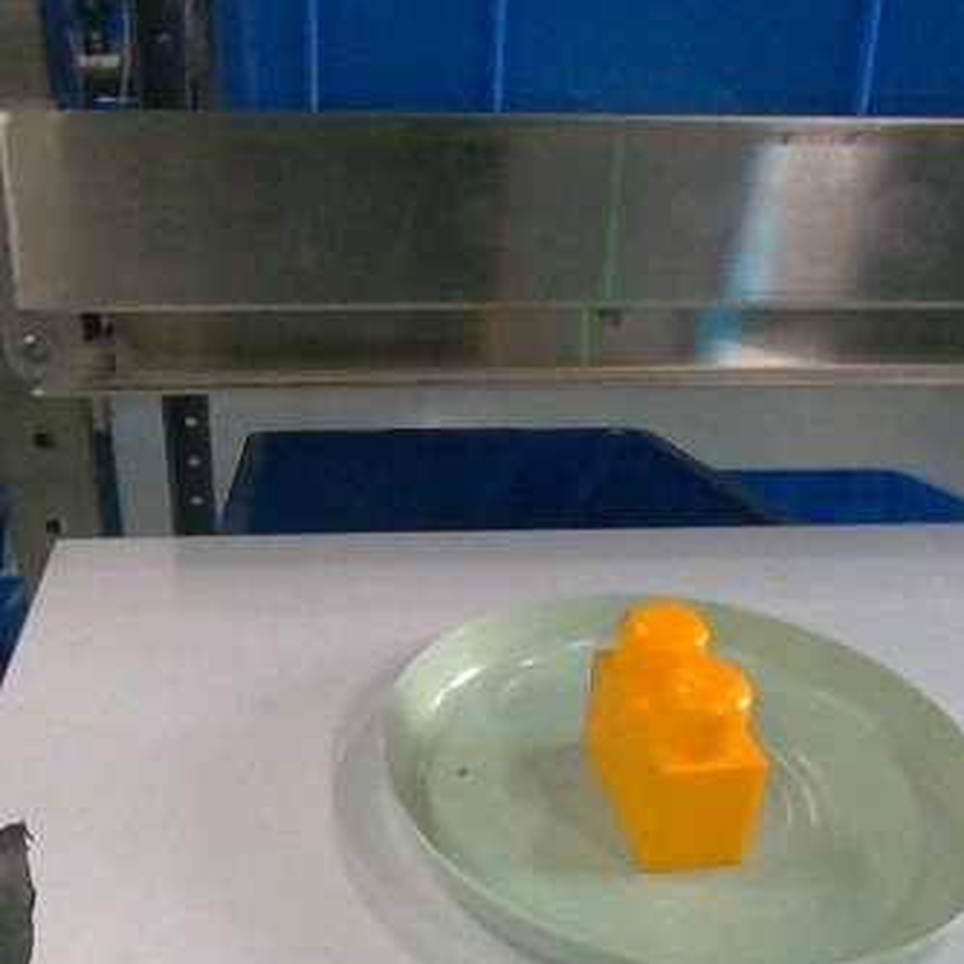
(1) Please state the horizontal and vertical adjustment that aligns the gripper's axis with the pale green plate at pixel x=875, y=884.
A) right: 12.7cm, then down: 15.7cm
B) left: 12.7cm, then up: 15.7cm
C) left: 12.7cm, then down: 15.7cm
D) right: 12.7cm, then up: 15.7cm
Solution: A
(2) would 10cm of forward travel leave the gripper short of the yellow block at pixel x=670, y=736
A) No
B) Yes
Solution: B
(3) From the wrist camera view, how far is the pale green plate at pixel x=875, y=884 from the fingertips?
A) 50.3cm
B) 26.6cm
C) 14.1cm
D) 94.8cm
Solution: B
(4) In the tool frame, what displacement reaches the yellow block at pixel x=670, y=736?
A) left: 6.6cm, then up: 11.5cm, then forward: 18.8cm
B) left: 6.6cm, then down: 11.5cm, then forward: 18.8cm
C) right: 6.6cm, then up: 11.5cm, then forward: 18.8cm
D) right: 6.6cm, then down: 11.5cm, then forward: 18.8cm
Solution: D
